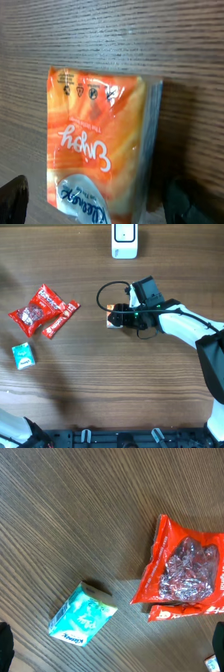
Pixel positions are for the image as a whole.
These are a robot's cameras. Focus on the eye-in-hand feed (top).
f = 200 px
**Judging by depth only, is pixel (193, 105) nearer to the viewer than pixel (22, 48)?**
Yes

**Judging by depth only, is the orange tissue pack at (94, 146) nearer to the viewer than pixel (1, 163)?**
Yes

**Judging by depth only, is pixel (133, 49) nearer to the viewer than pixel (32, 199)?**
Yes

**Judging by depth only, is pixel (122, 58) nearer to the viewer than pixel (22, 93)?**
Yes

